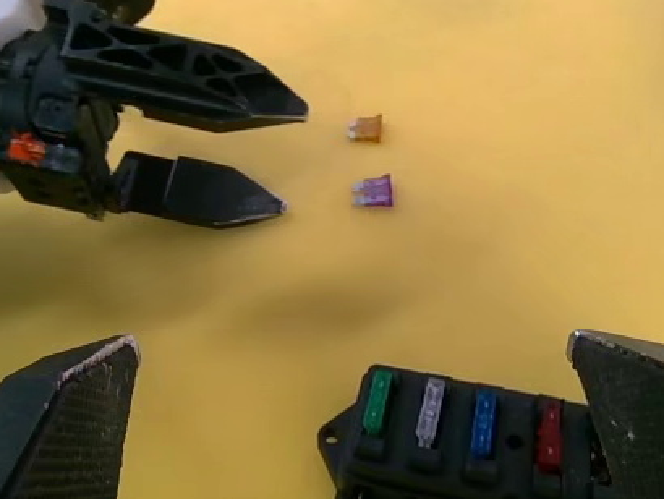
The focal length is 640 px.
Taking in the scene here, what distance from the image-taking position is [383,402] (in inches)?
7.36

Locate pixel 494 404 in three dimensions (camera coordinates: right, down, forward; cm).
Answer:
(4.7, 4.5, 18.4)

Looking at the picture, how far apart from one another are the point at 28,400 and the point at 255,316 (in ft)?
0.559

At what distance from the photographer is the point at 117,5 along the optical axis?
0.272m

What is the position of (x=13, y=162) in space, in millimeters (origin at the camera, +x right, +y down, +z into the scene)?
(-113, -31, 225)

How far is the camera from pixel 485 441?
0.175 m

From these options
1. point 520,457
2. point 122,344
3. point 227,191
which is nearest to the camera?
point 122,344

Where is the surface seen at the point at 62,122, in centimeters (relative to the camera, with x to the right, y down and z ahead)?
(-9.2, -4.3, 21.8)

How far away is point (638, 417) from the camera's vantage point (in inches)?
3.39

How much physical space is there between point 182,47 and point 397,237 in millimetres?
113

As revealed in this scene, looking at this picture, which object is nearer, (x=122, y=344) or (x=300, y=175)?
(x=122, y=344)

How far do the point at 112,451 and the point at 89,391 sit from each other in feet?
0.045

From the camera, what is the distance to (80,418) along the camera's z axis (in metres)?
0.075

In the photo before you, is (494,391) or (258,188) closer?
(494,391)

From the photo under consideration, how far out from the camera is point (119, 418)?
92 millimetres

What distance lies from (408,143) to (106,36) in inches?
6.11

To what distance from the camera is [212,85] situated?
0.220 m

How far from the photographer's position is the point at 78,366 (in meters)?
0.077

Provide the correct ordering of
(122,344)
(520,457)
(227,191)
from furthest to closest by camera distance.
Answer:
(227,191), (520,457), (122,344)

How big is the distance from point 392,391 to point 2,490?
14.6 centimetres

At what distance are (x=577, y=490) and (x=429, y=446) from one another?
1.57 inches

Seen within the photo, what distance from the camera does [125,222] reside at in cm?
27.8
